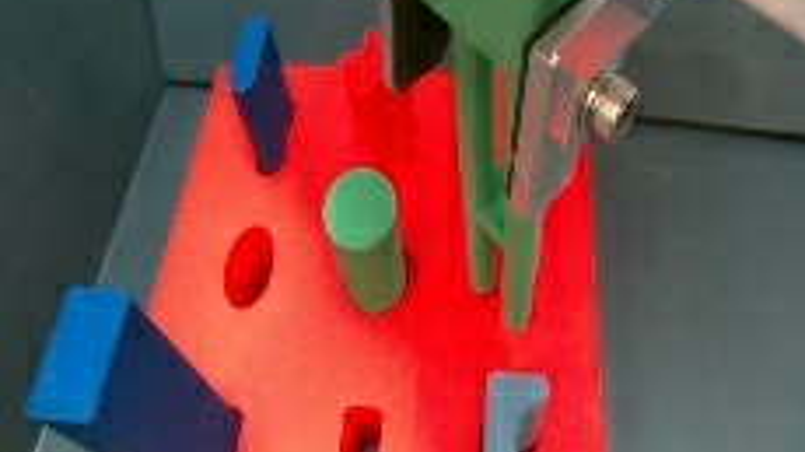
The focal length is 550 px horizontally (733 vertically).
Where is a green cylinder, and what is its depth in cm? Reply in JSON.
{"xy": [362, 226], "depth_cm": 24.0}
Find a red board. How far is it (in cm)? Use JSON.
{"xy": [295, 355], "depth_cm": 27.1}
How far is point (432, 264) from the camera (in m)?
0.288
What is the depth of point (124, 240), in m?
0.360
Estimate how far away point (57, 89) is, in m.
0.330
